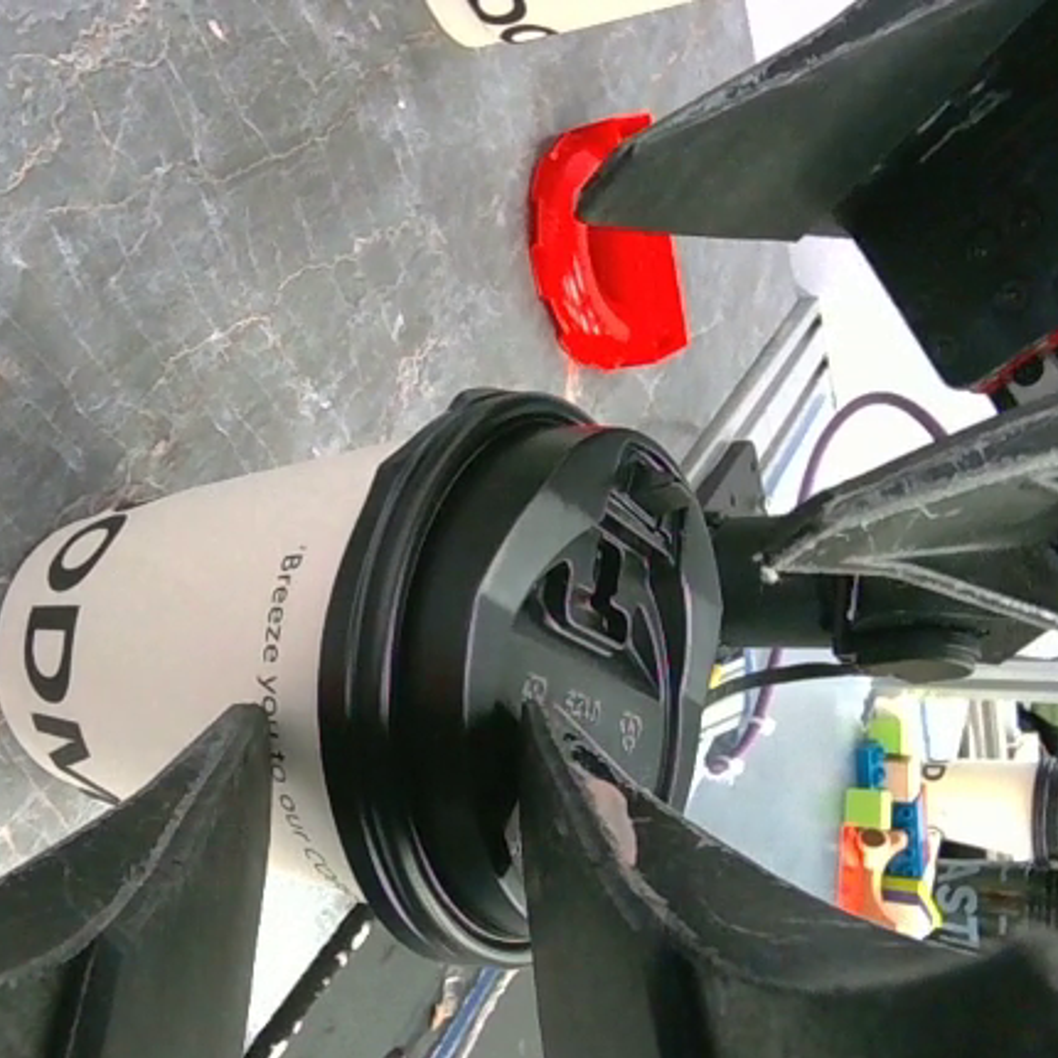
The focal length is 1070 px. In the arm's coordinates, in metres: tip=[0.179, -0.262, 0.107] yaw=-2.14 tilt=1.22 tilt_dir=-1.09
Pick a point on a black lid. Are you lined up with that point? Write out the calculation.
Black lid: at (535, 579)
Going straight down, the gripper lands at: (71, 716)
Error right in the image: about 0.007 m
Error up in the image: about 0.020 m
Image right, in the arm's axes = (cos(yaw), sin(yaw)) = (cos(-2.14), sin(-2.14)) = (-0.539, -0.842)
Image up, in the arm's axes = (-sin(yaw), cos(yaw)) = (0.842, -0.539)
Move = error right * image right + error up * image up = 0.007 * (-0.539, -0.842) + 0.020 * (0.842, -0.539) = (0.013, -0.017) m
New position = tip + move = (0.179, -0.262) + (0.013, -0.017) = (0.192, -0.279) m
Length of the move = sqrt(0.013^2 + (-0.017)^2) = 0.021 m
Lined up (within 0.02 m)? 0.021 >= 0.02, so no
